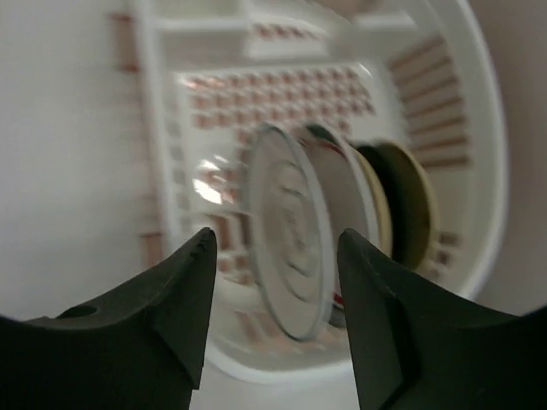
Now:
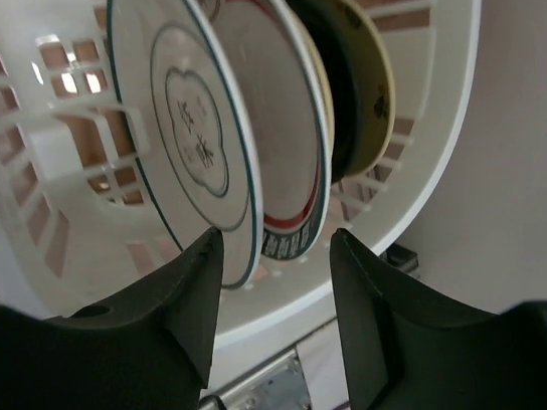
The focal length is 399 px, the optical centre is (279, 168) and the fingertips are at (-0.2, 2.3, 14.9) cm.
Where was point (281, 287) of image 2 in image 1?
[345, 351]
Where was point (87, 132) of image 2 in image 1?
[224, 227]
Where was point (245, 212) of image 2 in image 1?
[317, 285]
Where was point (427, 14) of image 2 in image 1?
[465, 160]
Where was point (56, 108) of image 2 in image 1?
[209, 209]
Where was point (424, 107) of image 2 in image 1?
[466, 226]
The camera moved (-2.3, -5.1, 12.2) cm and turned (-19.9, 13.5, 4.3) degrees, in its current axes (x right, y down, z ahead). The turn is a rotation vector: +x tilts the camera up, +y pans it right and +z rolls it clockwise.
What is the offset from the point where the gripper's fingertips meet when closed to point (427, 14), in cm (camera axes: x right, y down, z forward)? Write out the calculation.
Same point in image 1: (465, 160)
Lens distortion: small
Without the rotation = (465, 160) rotated by (19.9, -13.5, -4.3) degrees = (362, 10)
Shift in x = 362 - 427 = -65 px
Pixels from centre = 362 - 279 = 83 px
Depth = (focal length * move right - pixels from centre * move ahead) / shift = (399 * (-2.3) - 83 * 12.2) / (-65) = (-917.7 - 1012.6) / (-65) = -1930.3 / (-65) = 29.7 cm
Right of the camera ≈ 11.1 cm
Down from the camera ≈ -11.6 cm
Offset = (right, down, depth) - fingertips = (11.1, -11.6, 29.7) - (-0.2, 2.3, 14.9) = (11.3, -13.9, 14.8) cm
Between the fingers? no
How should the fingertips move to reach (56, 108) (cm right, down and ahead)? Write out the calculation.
Same point in image 1: (209, 209)
Lens distortion: small
Without the rotation = (209, 209) rotated by (19.9, -13.5, -4.3) degrees = (100, 75)
Shift in x = 100 - 56 = 44 px
Pixels from centre = 100 - 279 = -179 px
Depth = (focal length * move right - pixels from centre * move ahead) / shift = (399 * (-2.3) - (-179) * 12.2) / 44 = (-917.7 - (-2183.8)) / 44 = 1266.1 / 44 = 28.8 cm
Right of the camera ≈ -16.2 cm
Down from the camera ≈ -4.4 cm
Offset = (right, down, depth) - fingertips = (-16.2, -4.4, 28.8) - (-0.2, 2.3, 14.9) = (-16.0, -6.7, 13.9) cm
Between the fingers? no
